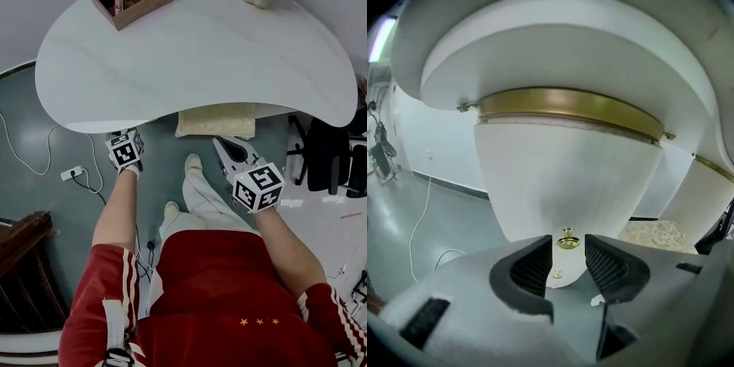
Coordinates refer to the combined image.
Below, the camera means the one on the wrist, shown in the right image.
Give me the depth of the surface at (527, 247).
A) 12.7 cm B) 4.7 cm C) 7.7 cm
C)
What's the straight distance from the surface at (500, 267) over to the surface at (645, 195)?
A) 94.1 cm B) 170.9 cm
A)
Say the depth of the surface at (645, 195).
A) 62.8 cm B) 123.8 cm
A)
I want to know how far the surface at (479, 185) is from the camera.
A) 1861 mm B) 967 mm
B)
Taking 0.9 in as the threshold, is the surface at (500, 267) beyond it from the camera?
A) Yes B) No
A)
